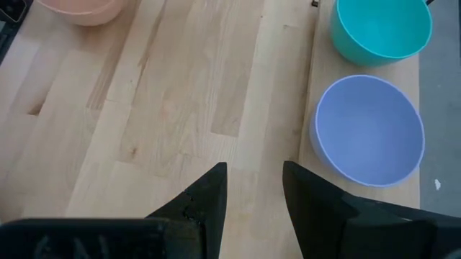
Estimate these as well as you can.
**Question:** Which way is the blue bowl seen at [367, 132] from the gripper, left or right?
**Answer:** right

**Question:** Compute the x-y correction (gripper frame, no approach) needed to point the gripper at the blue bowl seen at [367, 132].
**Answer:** right by 0.196 metres, then down by 0.068 metres

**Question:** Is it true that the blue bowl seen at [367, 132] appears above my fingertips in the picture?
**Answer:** yes

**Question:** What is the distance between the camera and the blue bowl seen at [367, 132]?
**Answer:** 0.352 metres

